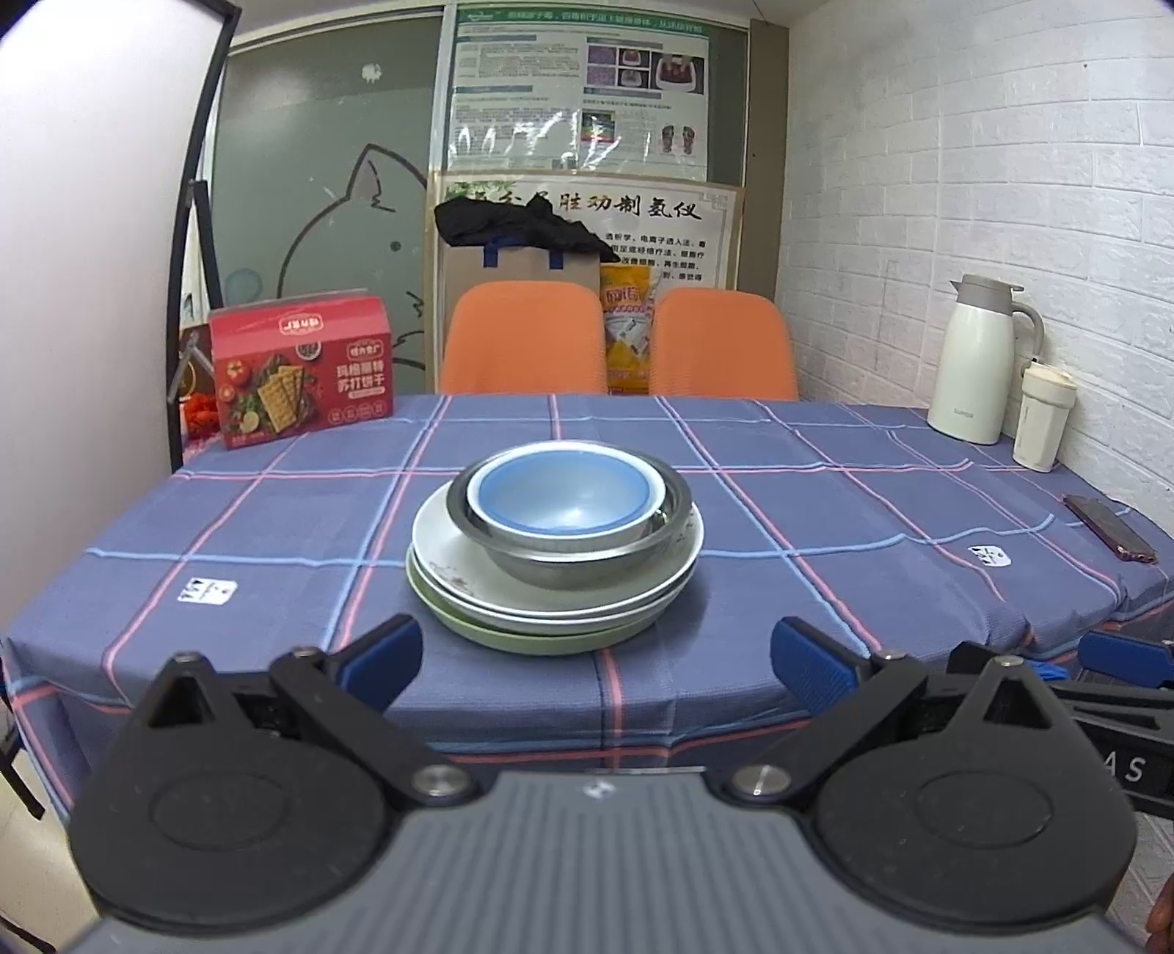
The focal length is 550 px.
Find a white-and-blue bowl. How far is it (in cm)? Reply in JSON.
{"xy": [552, 494], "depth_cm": 36.3}
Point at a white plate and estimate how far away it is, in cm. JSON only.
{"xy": [450, 558], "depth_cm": 29.8}
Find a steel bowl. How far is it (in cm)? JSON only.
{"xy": [552, 571], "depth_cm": 27.5}
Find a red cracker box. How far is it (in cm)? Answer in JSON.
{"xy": [299, 365], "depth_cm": 55.1}
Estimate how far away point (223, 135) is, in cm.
120.3
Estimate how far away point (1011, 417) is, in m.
0.719
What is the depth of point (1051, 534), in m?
0.422
